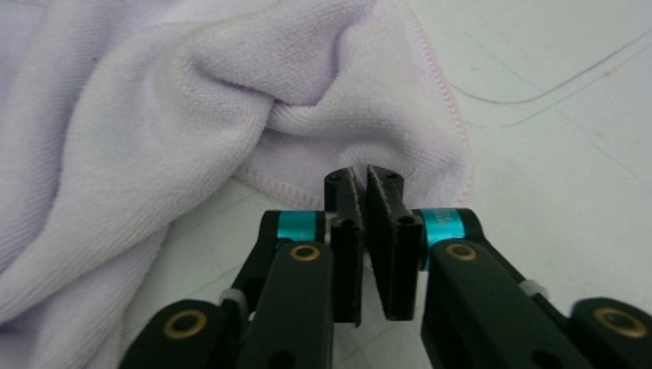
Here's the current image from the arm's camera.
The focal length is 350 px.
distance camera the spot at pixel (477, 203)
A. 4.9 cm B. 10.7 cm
B

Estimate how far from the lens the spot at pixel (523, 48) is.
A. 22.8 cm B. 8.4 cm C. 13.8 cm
C

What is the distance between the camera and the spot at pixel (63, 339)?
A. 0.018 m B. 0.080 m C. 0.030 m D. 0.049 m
B

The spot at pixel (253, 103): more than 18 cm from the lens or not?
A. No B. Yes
A

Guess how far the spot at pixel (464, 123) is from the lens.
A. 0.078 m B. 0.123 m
B

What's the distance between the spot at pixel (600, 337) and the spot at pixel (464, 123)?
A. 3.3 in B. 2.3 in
A

